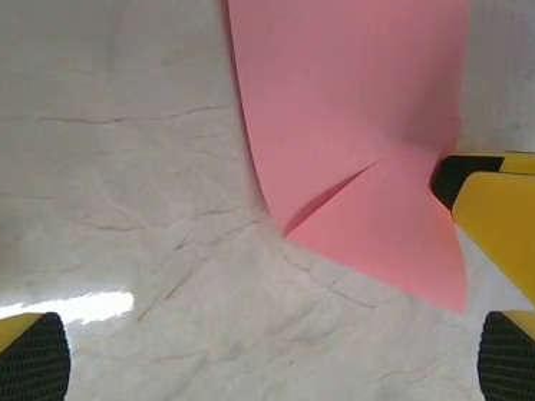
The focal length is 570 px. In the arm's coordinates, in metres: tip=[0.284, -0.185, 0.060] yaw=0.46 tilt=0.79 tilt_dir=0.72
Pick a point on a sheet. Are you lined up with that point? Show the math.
Sheet: pixel (354, 26)
Spot straight below the gripper: (134, 253)
Offset right in the picture ≈ 0.071 m
Offset up in the picture ≈ 0.044 m
Picture right, in the arm's axes = (cos(yaw), sin(yaw)) = (cos(0.46), sin(0.46)) = (0.896, 0.444)
Picture up, in the arm's axes = (-sin(yaw), cos(yaw)) = (-0.444, 0.896)
Move = offset right × picture right + offset up × picture up = 0.071 × (0.896, 0.444) + 0.044 × (-0.444, 0.896) = (0.044, 0.071) m
Target = tip + move = (0.284, -0.185) + (0.044, 0.071) = (0.328, -0.114) m
Distance to move = √(0.044² + 0.071²) = 0.084 m
Lined up (within 0.02 m)? 0.084 ≥ 0.02, so no
